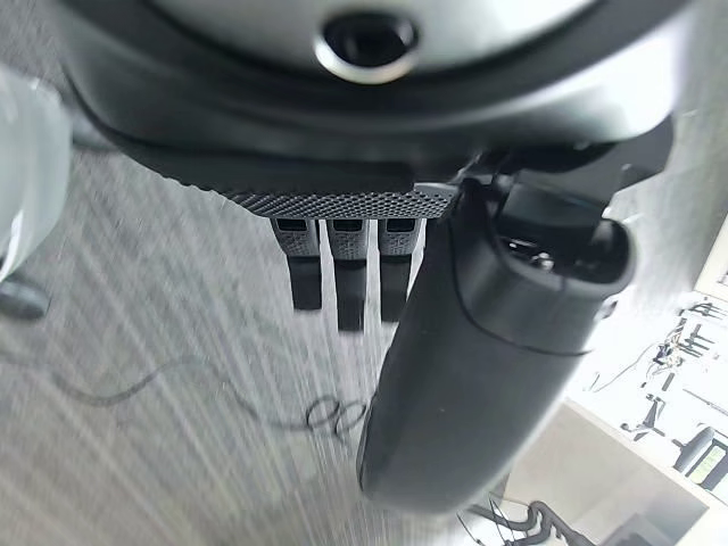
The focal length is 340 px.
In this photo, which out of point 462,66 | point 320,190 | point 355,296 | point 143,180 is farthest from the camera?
point 143,180

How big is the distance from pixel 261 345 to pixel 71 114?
20.81 inches

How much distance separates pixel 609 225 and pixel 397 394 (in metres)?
0.05

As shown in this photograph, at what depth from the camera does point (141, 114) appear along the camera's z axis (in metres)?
0.05

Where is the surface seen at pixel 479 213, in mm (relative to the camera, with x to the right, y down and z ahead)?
(17, -12, 59)

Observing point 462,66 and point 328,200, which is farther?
point 328,200

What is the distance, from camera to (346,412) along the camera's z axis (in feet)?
3.65

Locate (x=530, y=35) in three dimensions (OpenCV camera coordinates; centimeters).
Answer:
(1.7, -2.9, 4.0)

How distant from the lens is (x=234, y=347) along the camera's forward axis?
77.4 centimetres

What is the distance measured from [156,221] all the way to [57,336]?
0.26 m

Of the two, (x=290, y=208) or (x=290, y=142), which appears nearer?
(x=290, y=142)

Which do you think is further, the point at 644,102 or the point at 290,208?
the point at 290,208

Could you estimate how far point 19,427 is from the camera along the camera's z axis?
605 millimetres

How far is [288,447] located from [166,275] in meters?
0.65

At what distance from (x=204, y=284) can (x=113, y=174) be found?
0.23 m

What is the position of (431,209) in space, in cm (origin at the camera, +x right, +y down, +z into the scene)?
(1.2, -1.7, 7.8)

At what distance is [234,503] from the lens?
1.01 metres

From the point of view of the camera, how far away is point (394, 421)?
0.08m

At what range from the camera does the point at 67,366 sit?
0.61 m

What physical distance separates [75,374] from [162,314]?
0.18 m

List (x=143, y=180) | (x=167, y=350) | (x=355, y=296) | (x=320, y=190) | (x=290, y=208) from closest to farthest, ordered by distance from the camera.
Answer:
(x=320, y=190)
(x=290, y=208)
(x=355, y=296)
(x=143, y=180)
(x=167, y=350)

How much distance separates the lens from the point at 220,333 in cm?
73.8

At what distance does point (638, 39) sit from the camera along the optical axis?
38 millimetres
